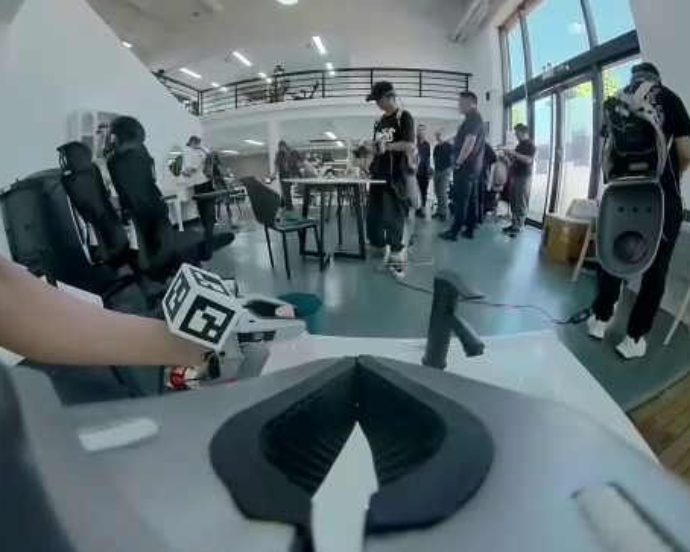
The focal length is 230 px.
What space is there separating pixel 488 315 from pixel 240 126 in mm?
6514

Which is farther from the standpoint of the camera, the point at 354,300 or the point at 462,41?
the point at 462,41

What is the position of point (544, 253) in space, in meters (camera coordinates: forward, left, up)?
(2.161, -2.363, 0.202)

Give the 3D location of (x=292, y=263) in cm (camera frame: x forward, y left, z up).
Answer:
(211.2, 48.8, 10.8)

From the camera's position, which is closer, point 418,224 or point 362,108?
point 418,224

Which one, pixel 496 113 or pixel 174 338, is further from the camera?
pixel 496 113

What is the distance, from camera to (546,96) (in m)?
2.21

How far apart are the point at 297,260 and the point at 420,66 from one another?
18.838ft

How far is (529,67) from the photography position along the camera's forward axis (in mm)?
2278

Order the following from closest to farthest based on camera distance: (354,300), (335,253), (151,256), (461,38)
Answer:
(151,256), (354,300), (335,253), (461,38)

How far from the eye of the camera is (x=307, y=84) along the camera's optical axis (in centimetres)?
459.5

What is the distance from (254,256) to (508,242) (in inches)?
122.00

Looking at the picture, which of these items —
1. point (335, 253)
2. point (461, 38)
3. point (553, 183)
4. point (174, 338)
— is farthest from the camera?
point (461, 38)

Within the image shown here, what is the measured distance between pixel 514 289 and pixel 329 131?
5536mm

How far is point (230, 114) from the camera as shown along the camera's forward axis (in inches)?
184.93

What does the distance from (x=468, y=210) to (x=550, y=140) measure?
2.03 meters

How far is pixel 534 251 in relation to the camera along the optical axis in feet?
7.36

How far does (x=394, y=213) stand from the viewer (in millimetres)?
2019

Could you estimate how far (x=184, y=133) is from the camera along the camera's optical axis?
10.727 ft

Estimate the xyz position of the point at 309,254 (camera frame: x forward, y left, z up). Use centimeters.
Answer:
(223.8, 35.3, 20.6)

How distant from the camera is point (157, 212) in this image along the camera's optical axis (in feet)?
2.95

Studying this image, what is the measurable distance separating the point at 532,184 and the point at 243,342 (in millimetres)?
4710

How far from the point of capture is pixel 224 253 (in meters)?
2.38
